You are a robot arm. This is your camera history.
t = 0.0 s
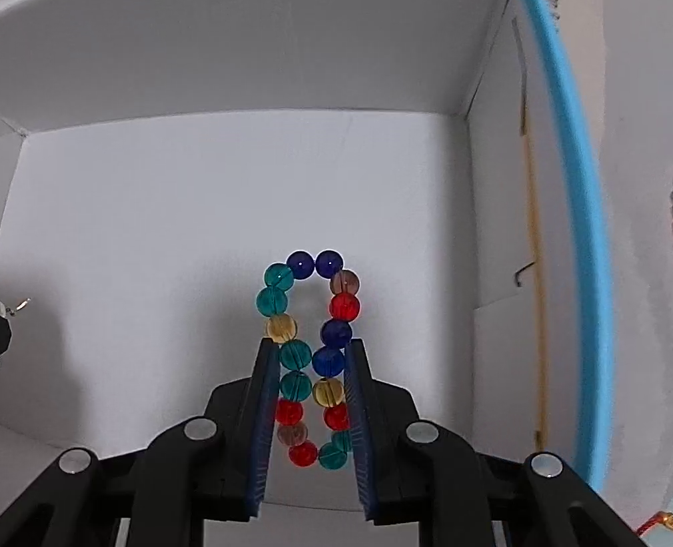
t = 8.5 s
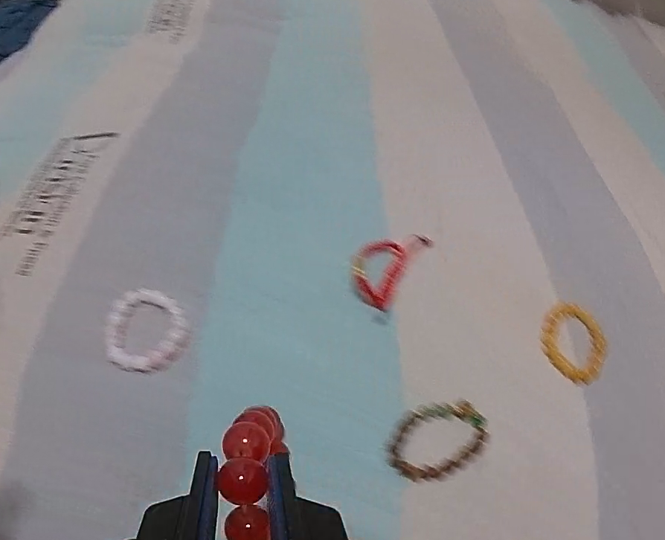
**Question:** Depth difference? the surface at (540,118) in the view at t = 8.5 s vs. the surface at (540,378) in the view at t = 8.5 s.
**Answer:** 26.3 cm

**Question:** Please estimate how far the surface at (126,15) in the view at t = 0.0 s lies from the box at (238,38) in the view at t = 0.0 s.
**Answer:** 5.8 cm

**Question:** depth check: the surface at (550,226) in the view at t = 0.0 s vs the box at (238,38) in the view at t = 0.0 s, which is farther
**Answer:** the box at (238,38) in the view at t = 0.0 s

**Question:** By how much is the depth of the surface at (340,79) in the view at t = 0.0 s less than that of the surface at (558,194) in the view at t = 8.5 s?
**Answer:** 26.6 cm

